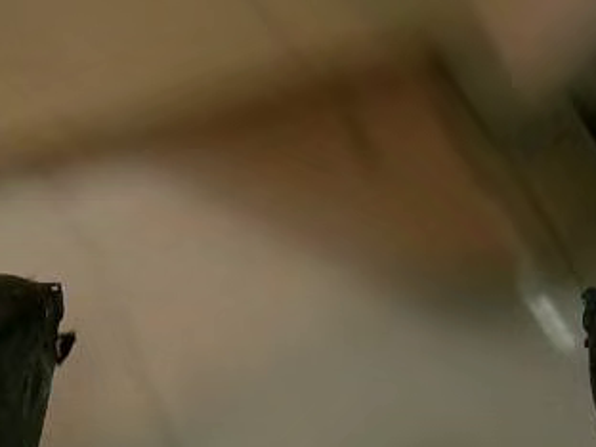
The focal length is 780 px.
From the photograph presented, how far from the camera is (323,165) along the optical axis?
896mm

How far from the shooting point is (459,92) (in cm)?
98.1

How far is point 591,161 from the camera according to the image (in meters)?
1.00

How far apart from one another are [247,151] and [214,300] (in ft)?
0.58

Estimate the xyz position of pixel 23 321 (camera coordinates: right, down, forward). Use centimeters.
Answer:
(-3.0, 1.1, 8.2)

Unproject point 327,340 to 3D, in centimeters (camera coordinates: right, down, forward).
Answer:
(3.1, 12.6, 83.1)

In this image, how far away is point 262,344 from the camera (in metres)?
0.81

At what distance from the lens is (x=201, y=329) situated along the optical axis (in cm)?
80.8

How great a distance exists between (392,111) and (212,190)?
243 millimetres

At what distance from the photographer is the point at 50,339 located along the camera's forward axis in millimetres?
93

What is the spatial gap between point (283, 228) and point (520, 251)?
28.1cm

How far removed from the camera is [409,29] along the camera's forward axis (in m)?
0.76

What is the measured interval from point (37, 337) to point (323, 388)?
0.74 m

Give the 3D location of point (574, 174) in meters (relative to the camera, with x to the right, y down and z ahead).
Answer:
(0.344, -0.061, 0.980)

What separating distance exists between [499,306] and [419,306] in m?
0.10

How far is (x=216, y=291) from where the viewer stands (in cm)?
82.7

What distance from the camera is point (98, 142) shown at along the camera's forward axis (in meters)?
0.77

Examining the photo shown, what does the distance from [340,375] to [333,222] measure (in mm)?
175
